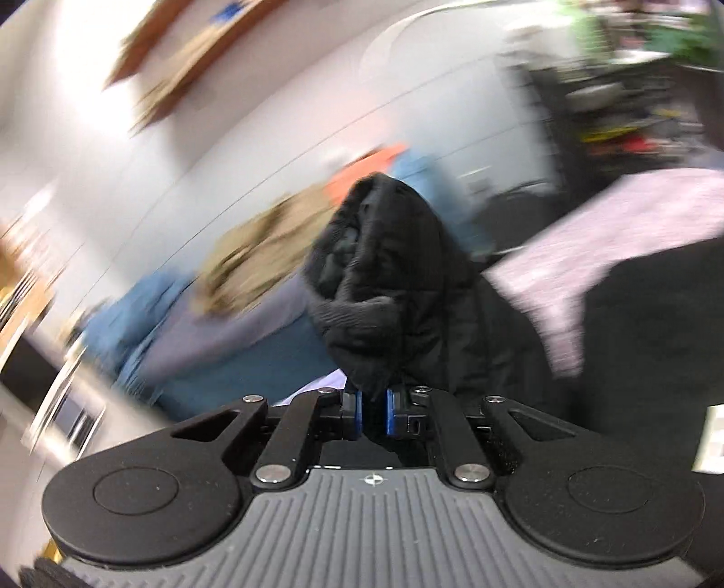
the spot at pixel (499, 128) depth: 106.5 cm
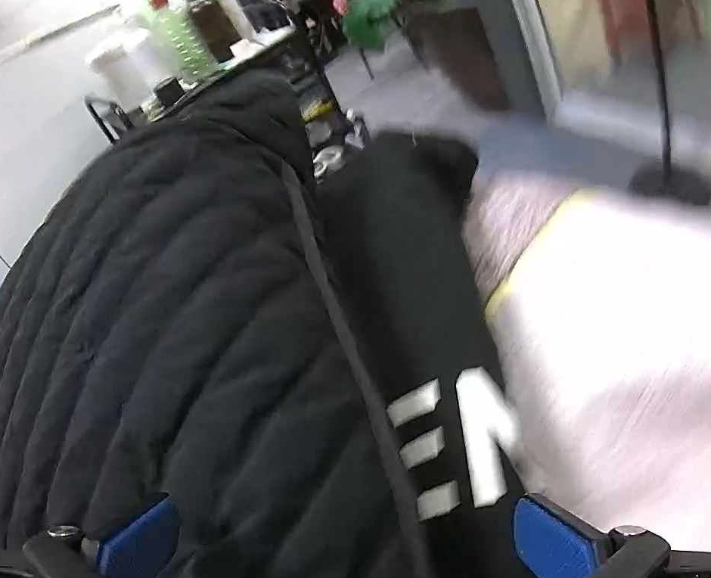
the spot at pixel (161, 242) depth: 21.8 cm
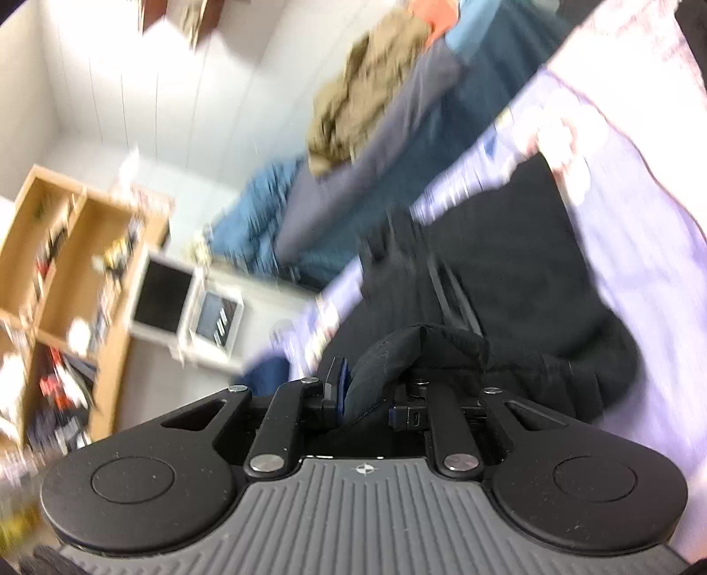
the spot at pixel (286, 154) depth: 193.0 cm
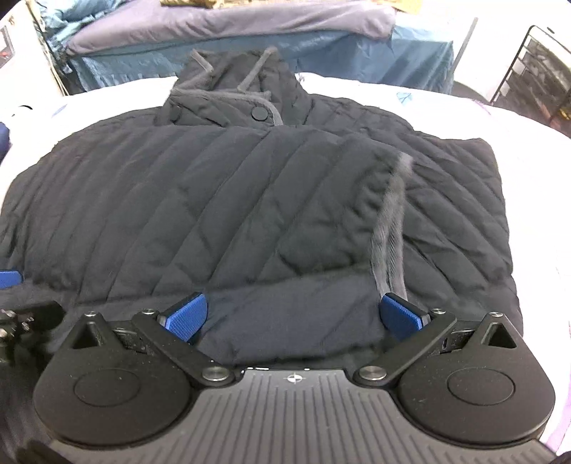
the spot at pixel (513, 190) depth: 24.1 cm
